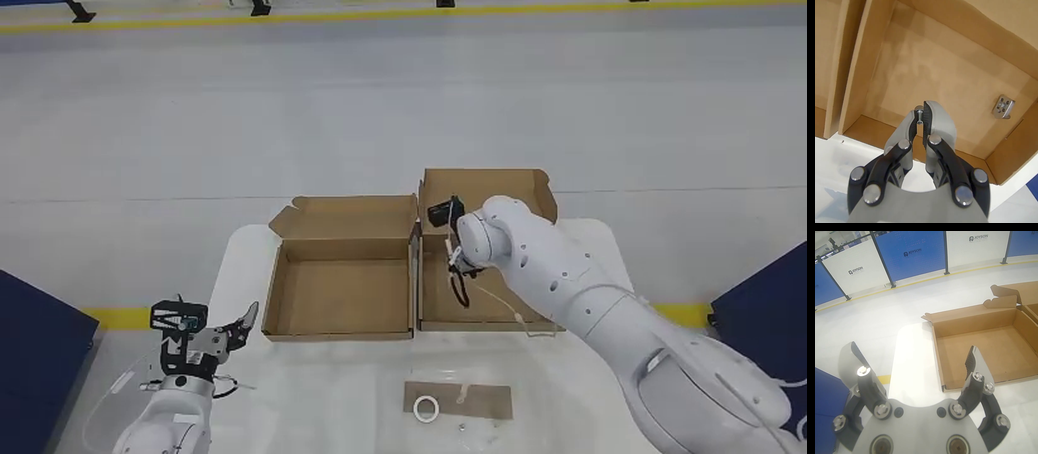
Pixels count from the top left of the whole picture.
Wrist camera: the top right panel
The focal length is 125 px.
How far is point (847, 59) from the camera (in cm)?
15.4
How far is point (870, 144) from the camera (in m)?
0.194
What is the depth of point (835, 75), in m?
0.146
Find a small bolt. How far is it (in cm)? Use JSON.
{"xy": [918, 115], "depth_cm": 12.6}
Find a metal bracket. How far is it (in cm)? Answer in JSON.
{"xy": [1003, 106], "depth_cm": 22.1}
